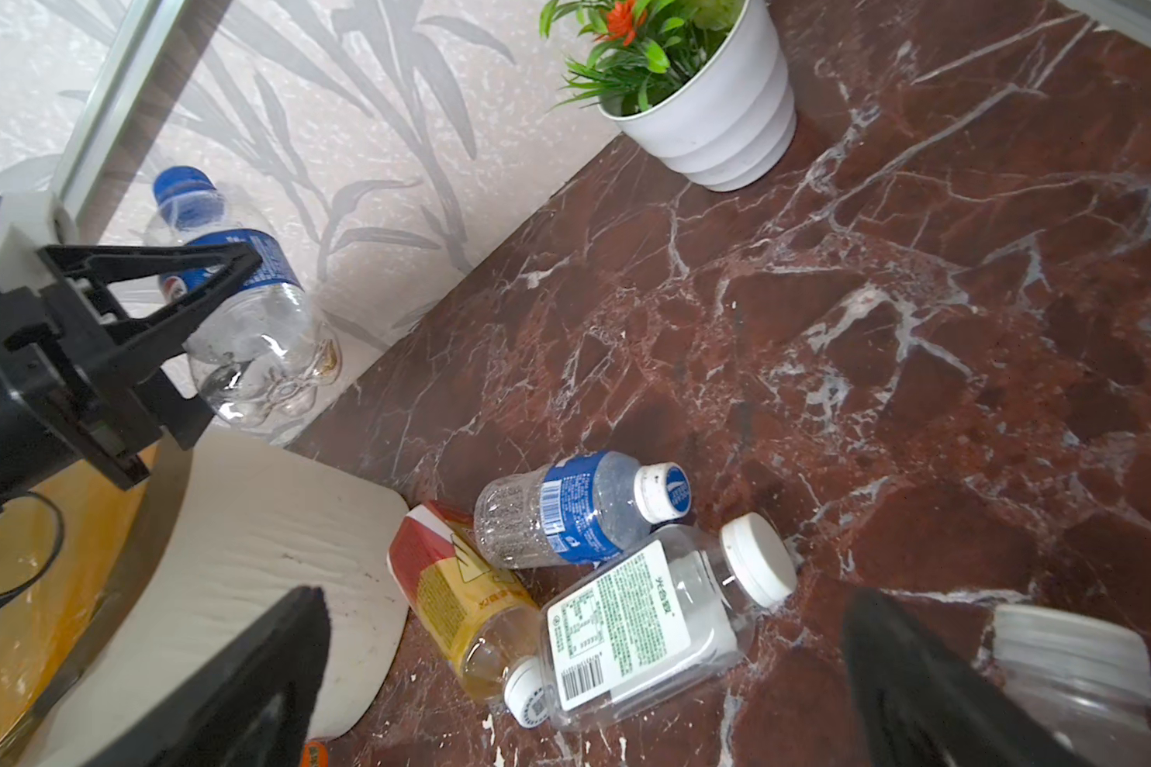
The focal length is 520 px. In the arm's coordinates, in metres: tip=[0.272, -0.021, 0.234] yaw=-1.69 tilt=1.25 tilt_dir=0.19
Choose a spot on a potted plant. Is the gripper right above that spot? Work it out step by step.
Potted plant: at (713, 101)
Spot straight below the gripper: (920, 685)
Error right in the picture ≈ 0.013 m (as if seen from straight overhead; perspective puts the point's pixel left of the landing spot)
Error up in the picture ≈ 0.292 m
Picture right, in the arm's axes = (cos(yaw), sin(yaw)) = (cos(-1.69), sin(-1.69)) = (-0.119, -0.993)
Picture up, in the arm's axes = (-sin(yaw), cos(yaw)) = (0.993, -0.119)
Move = error right * picture right + error up * picture up = 0.013 * (-0.119, -0.993) + 0.292 * (0.993, -0.119) = (0.288, -0.048) m
Target = tip + move = (0.272, -0.021) + (0.288, -0.048) = (0.560, -0.069) m
Length of the move = sqrt(0.288^2 + (-0.048)^2) = 0.292 m
Lined up (within 0.02 m)? 0.292 >= 0.02, so no
